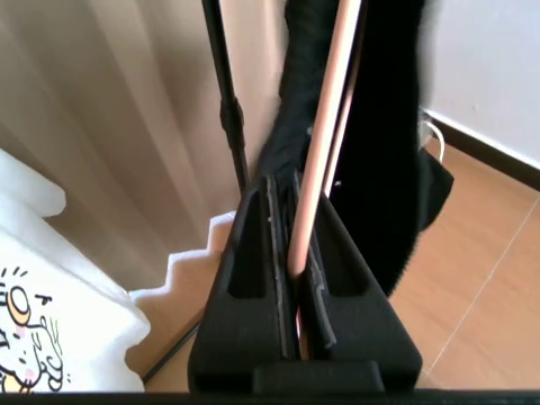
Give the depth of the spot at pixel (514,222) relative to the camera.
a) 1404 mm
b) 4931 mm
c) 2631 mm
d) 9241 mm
a
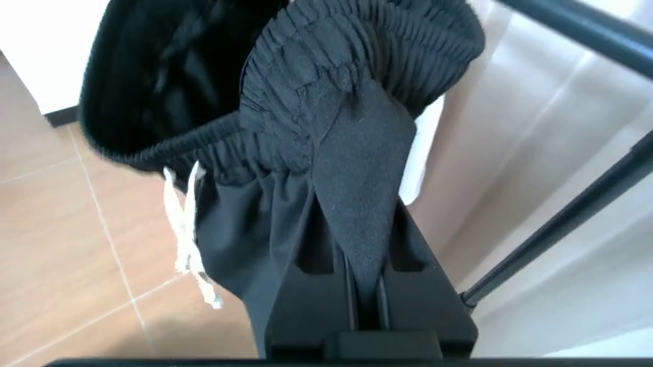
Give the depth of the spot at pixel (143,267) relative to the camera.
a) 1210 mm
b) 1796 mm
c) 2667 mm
a
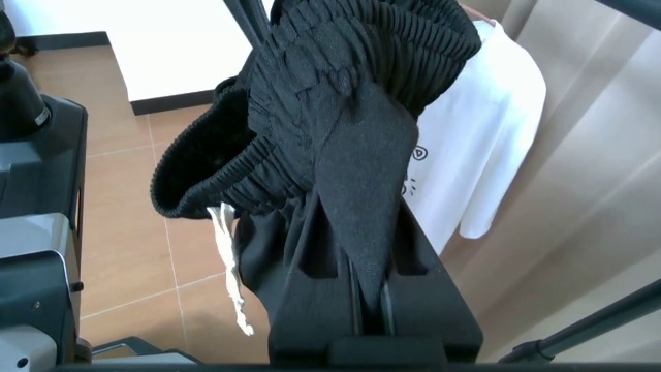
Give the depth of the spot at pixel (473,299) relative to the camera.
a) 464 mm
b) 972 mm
b
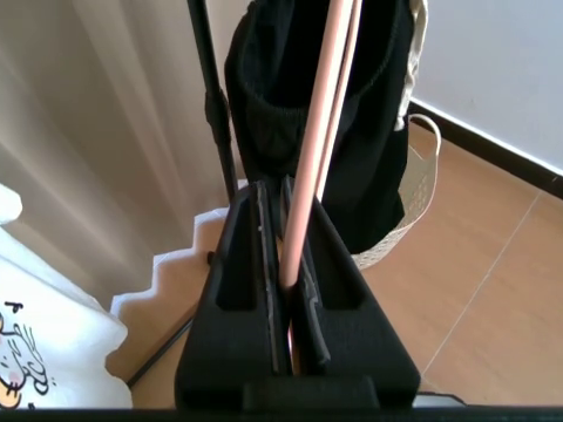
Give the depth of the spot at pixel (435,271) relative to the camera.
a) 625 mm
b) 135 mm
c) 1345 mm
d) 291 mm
c
